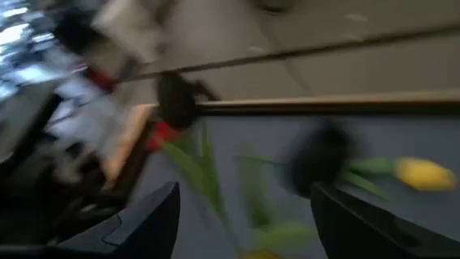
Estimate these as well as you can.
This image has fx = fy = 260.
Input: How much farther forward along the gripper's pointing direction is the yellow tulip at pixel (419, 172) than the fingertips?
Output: Close to 0.190 meters.
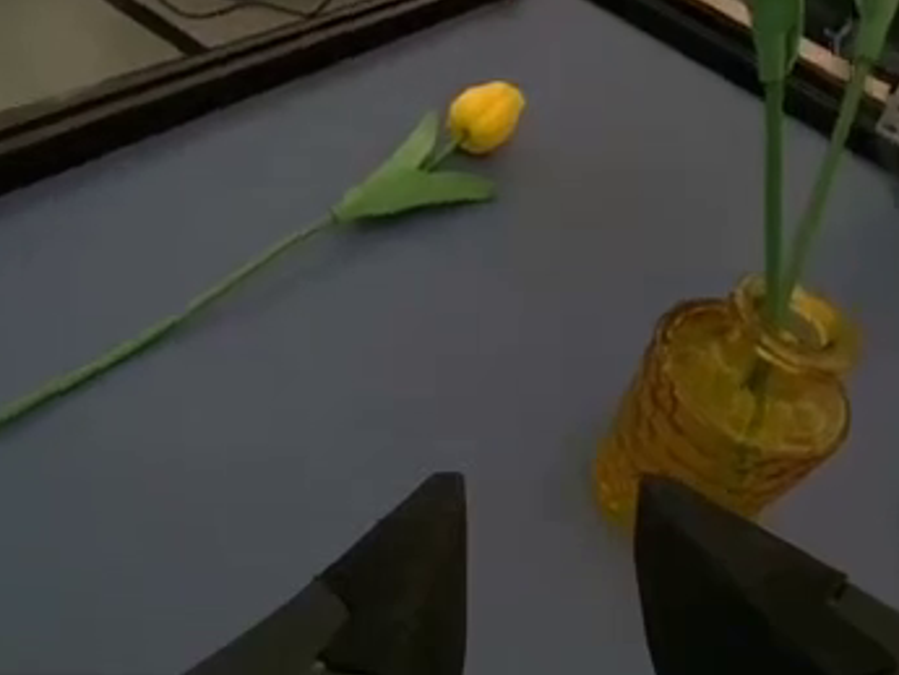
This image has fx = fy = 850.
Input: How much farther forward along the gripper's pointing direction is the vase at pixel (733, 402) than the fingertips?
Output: Close to 0.161 meters.
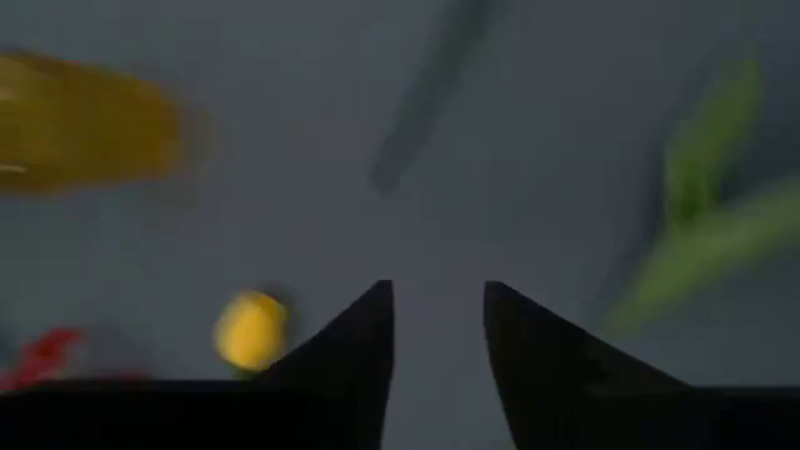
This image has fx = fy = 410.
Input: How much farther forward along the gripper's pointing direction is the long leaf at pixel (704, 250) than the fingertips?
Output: Close to 0.049 meters.
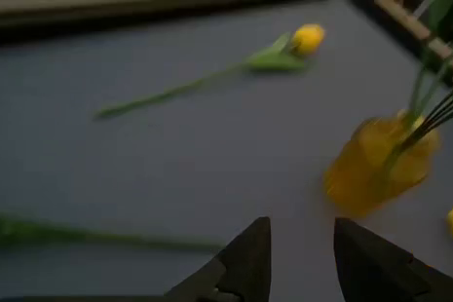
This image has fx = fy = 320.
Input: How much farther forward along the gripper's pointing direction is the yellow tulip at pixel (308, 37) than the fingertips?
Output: Close to 0.380 meters.
